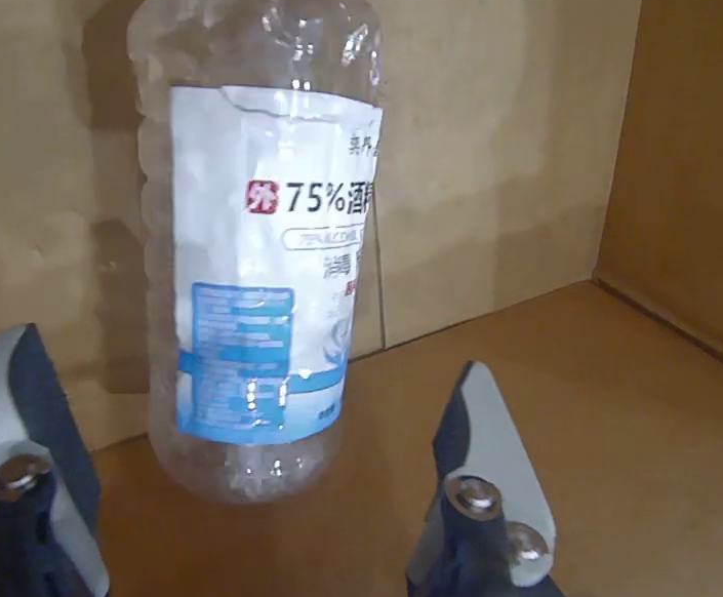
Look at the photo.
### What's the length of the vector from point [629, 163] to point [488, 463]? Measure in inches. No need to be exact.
Approximately 8 inches

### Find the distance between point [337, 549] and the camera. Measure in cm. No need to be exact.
Approximately 15 centimeters

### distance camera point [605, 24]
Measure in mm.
Approximately 212 millimeters

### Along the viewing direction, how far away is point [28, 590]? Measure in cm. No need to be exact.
Approximately 6 centimeters

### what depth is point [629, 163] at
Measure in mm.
Approximately 249 millimeters

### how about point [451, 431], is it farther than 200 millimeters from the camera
No

